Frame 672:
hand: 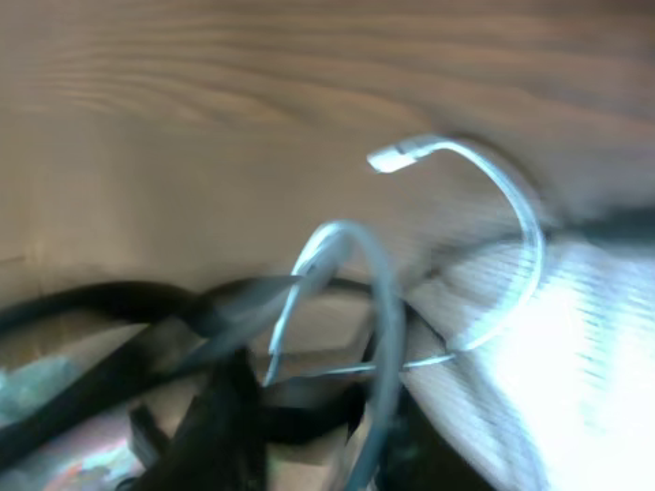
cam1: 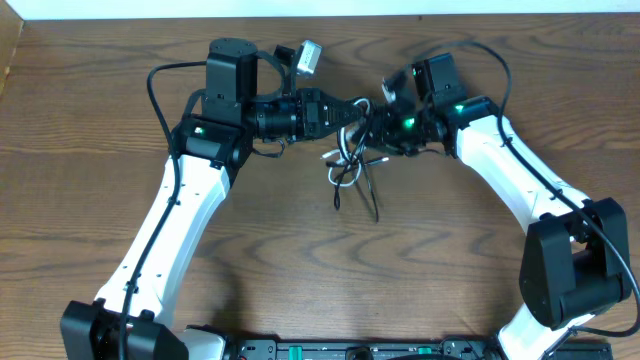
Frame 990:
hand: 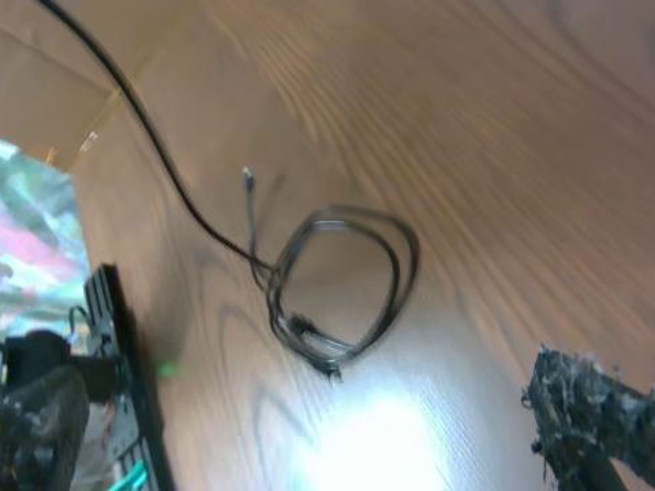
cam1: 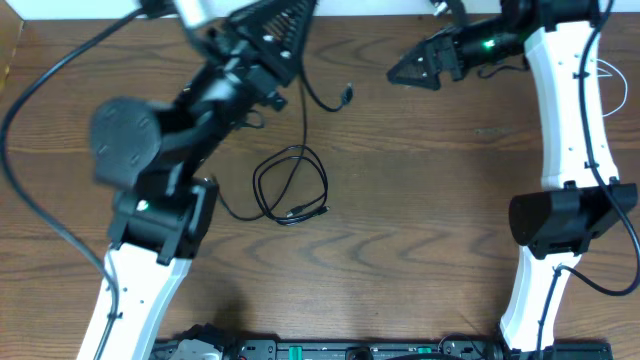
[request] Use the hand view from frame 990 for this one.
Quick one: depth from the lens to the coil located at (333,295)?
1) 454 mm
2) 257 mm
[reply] 1)
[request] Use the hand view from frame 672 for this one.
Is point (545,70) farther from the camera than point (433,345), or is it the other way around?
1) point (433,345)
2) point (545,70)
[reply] 1)
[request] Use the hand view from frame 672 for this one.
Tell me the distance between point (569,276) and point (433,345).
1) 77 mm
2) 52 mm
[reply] 1)
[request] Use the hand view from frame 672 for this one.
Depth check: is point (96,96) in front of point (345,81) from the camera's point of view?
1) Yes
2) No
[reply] 2)
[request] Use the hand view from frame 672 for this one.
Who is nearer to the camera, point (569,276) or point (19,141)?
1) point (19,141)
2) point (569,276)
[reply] 2)
